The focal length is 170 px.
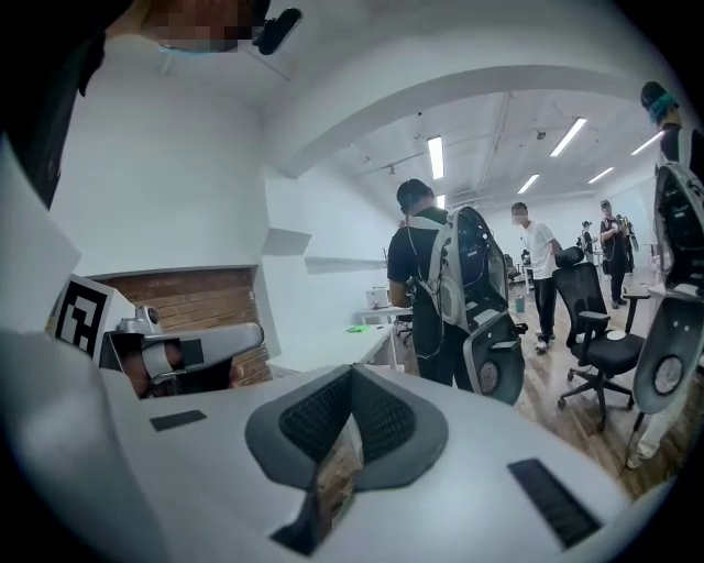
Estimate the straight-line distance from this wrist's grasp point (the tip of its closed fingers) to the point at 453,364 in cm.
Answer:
83.7

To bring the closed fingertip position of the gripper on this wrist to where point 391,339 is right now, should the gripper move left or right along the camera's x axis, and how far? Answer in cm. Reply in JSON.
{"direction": "right", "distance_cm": 31.1}

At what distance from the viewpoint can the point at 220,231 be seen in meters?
0.855

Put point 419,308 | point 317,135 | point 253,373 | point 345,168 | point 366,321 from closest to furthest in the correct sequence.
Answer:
point 419,308, point 317,135, point 253,373, point 366,321, point 345,168

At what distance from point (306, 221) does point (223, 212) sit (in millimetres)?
596

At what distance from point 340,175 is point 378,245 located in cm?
144.1

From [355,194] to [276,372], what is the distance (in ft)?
9.334

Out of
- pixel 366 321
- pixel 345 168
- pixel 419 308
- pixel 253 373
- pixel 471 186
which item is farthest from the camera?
pixel 471 186

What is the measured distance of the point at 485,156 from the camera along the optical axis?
2.398 m

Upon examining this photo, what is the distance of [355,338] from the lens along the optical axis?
44.58 inches

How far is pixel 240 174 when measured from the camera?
0.980 meters

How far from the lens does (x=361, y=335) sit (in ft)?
3.781

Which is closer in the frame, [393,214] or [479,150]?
[479,150]

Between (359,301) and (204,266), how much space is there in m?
1.957

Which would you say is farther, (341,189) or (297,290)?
(341,189)

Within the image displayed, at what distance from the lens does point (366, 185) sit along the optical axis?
3176mm

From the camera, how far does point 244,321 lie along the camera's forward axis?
3.394ft

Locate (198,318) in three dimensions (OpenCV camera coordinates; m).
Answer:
(-0.913, 0.214, 0.776)

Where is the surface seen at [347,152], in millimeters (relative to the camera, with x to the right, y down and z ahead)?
(-71, -1984, 2156)

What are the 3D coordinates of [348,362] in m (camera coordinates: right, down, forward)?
(-0.018, 0.393, 0.774)

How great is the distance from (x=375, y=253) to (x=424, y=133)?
213.2cm

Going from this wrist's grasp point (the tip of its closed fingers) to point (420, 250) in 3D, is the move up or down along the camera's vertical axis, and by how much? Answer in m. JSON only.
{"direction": "up", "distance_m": 0.189}

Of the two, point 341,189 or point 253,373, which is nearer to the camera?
point 253,373

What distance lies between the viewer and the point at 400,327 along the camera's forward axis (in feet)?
9.749

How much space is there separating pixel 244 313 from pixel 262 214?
0.689m

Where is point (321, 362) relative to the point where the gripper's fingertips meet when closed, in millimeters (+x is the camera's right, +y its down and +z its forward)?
(-151, 369, 718)

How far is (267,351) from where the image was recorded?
44.35 inches
